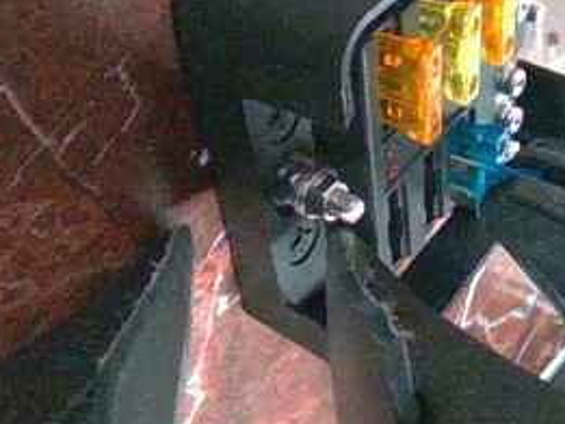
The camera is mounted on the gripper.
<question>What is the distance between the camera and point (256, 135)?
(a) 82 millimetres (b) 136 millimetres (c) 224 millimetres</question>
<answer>b</answer>
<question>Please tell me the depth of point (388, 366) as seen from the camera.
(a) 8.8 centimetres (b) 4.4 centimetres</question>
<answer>a</answer>
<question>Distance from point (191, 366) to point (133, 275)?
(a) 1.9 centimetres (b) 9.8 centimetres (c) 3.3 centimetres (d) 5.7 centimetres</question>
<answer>d</answer>
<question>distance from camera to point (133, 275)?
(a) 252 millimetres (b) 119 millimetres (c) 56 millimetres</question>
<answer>b</answer>
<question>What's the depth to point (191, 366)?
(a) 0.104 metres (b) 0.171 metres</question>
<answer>b</answer>
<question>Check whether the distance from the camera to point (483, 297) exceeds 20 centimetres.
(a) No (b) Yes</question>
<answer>b</answer>
